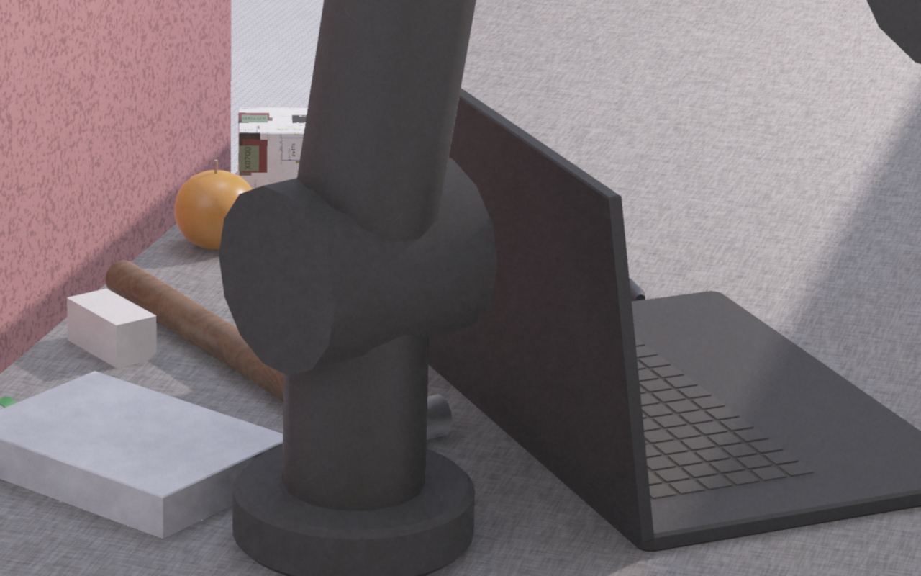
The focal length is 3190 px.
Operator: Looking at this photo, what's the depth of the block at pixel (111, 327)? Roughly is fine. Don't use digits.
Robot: Two hundred twelve centimetres.
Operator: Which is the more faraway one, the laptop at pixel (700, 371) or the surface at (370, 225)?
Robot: The laptop at pixel (700, 371).
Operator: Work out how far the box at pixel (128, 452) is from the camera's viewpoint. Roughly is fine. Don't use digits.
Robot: One hundred ninety-two centimetres.
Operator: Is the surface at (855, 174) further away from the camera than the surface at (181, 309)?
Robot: Yes.
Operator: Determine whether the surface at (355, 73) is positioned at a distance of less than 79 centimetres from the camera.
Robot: No.
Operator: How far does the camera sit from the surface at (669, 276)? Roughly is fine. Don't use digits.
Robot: Two hundred thirty-two centimetres.
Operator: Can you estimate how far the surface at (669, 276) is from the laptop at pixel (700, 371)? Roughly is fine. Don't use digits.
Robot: Twenty-two centimetres.
